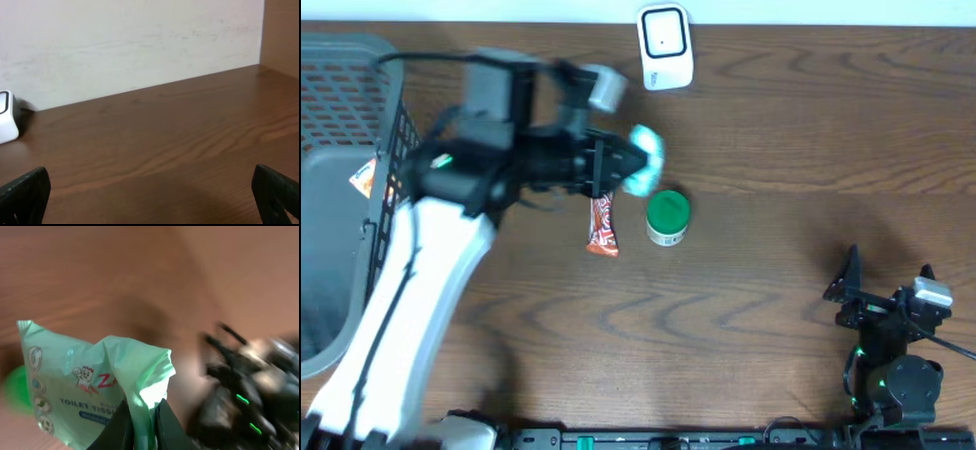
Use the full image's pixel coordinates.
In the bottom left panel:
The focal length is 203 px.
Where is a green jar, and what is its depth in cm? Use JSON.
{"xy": [17, 390], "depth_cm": 29.8}
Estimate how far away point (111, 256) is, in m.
0.540
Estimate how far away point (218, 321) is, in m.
0.835
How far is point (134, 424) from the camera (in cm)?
7.5
